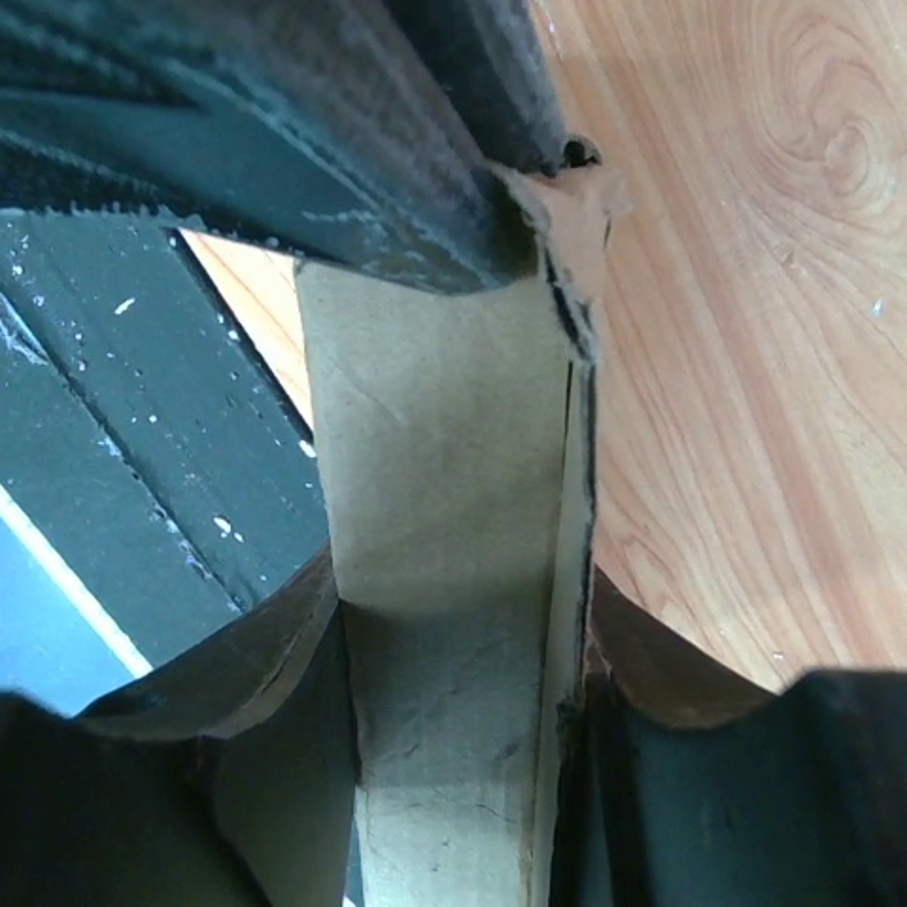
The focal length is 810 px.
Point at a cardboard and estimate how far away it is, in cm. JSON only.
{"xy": [454, 376], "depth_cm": 8.9}
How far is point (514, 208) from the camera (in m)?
0.069
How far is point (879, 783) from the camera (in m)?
0.034
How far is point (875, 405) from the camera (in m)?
0.215
